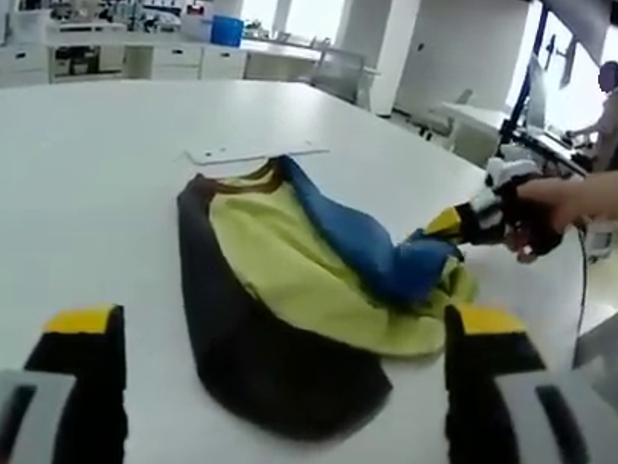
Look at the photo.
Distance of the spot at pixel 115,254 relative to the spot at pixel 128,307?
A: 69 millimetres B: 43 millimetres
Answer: A
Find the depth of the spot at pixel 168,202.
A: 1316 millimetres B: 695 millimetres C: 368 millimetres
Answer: C
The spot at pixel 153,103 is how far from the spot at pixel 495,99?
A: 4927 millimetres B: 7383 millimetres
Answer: A
